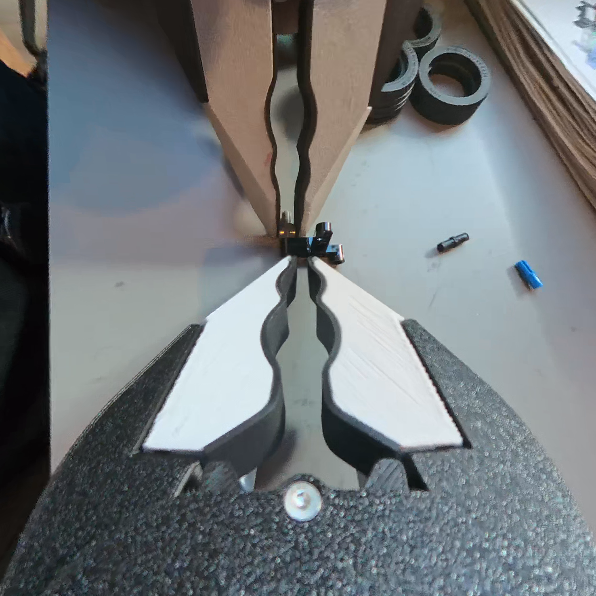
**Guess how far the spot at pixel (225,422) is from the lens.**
The depth of the spot at pixel (225,422) is 6.9cm.

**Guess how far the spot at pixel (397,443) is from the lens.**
The depth of the spot at pixel (397,443) is 6.4cm.

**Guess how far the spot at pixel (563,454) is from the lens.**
The depth of the spot at pixel (563,454) is 14.6cm.

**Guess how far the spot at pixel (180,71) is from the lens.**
The depth of the spot at pixel (180,71) is 18.5cm.

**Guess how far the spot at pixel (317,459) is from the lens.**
The depth of the spot at pixel (317,459) is 14.1cm.

